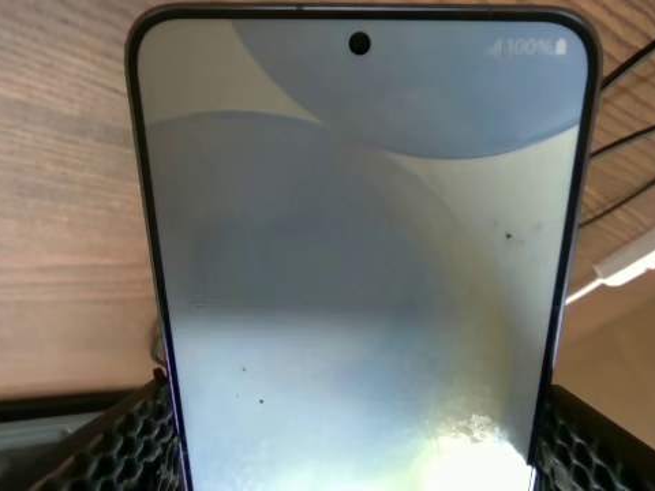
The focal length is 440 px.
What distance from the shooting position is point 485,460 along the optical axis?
0.293ft

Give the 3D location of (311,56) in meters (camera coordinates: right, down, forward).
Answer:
(-0.002, -0.029, 0.068)

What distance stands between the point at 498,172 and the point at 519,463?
6.1cm

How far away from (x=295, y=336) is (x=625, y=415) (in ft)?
3.188

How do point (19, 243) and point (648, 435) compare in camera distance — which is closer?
point (19, 243)

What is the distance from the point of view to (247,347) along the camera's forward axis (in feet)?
0.280

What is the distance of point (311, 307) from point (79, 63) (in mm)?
138

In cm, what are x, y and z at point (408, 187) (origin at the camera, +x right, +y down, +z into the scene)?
(1.4, -1.0, 7.3)

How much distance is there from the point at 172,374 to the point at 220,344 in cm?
1.3

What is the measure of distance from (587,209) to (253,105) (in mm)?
386

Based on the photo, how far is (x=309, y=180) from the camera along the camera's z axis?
7.4 cm

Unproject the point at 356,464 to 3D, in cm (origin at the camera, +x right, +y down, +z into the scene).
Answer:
(0.6, 4.6, 9.3)

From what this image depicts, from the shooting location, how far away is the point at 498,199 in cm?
7.2

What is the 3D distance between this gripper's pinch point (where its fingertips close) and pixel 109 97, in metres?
0.150

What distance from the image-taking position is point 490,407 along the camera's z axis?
85 mm

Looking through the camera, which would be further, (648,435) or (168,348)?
(648,435)

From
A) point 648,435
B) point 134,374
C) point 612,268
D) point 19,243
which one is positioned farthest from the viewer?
point 648,435

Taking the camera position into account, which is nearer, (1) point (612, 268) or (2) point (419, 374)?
(2) point (419, 374)

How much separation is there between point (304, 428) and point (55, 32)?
0.488 ft

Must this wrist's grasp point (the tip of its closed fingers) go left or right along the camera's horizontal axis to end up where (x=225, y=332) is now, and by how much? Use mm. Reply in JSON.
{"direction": "left", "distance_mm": 26}

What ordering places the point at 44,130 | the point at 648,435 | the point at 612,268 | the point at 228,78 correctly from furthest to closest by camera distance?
the point at 648,435 → the point at 612,268 → the point at 44,130 → the point at 228,78

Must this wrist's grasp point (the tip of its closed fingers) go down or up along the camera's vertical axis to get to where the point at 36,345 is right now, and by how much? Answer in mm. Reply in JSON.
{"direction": "down", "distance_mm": 34}

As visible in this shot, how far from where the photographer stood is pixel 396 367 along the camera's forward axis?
8.4cm

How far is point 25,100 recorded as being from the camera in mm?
168

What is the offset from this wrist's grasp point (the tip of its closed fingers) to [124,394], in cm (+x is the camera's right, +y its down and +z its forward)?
(-19.5, 10.6, 33.4)

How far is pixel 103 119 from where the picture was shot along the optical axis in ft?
0.598

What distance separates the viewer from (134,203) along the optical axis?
0.743ft
